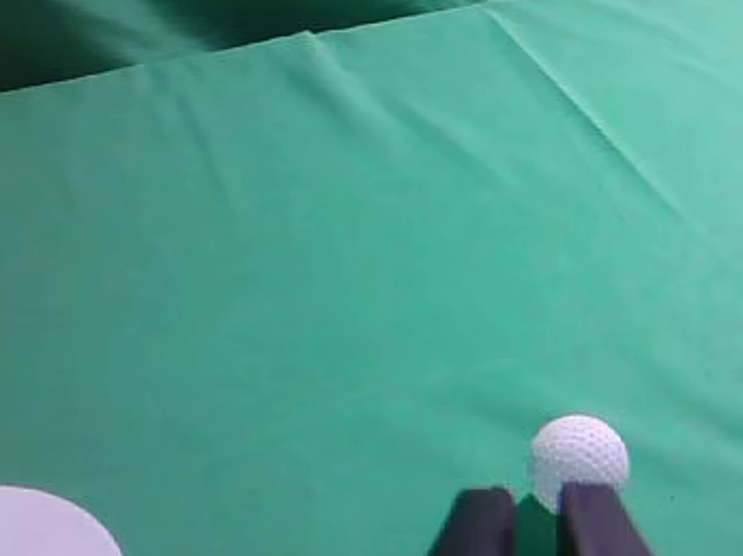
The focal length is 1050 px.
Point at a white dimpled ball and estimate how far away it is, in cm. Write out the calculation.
Position in the image: (576, 447)
Opposite edges: (531, 473), (623, 443)
Span in the image = sqrt((623 - 531)**2 + (473 - 443)**2) = 97 px
True span ~ 3.6 cm
Distance from the camera = focal length * true span / span in the image = 1050 * 3.6 / 97 = 39.0 cm
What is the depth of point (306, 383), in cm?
46.8
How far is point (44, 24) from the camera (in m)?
0.677
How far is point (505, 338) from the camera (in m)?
0.491
